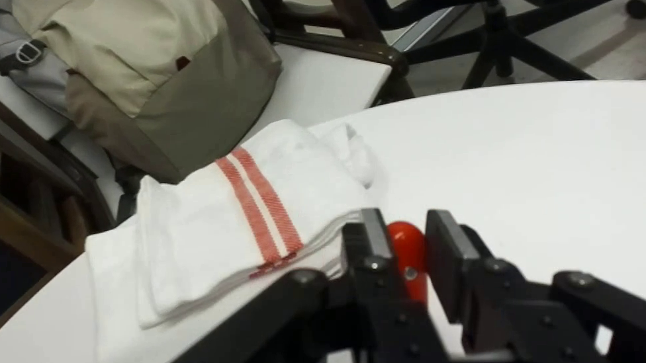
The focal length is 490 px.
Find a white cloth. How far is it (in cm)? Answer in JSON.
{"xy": [183, 258], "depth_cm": 29.1}
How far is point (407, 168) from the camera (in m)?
0.347
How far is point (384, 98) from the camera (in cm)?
68.0
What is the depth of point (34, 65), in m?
0.728
